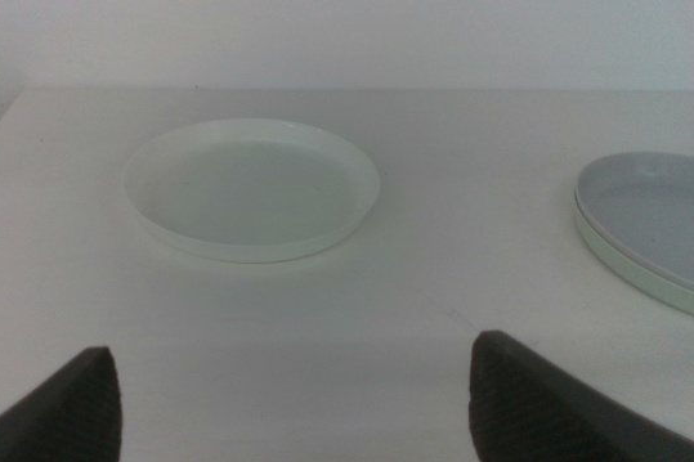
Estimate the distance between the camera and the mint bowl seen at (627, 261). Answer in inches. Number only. 14.2
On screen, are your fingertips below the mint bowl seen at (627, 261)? yes
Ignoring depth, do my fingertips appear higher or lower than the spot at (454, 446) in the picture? higher
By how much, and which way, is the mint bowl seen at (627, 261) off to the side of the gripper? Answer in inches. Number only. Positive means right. 8.2
